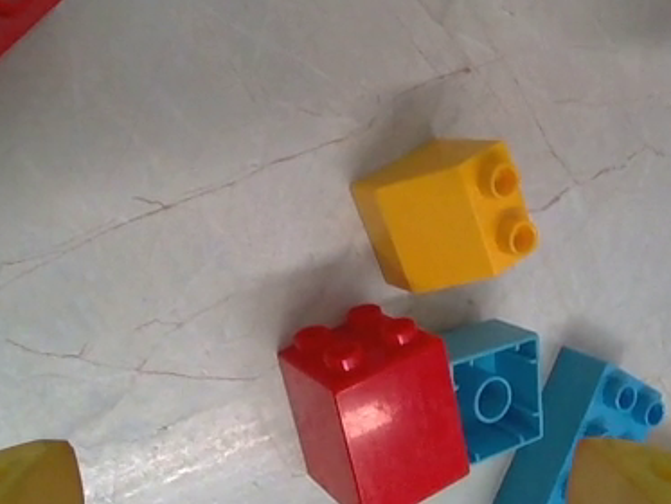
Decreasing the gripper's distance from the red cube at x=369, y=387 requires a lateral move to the right.
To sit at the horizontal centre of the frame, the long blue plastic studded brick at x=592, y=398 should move left.
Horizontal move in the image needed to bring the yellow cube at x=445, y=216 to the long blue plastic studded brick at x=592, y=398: right.
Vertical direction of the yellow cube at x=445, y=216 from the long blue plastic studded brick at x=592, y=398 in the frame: up
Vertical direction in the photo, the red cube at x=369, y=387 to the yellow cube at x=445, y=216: up.
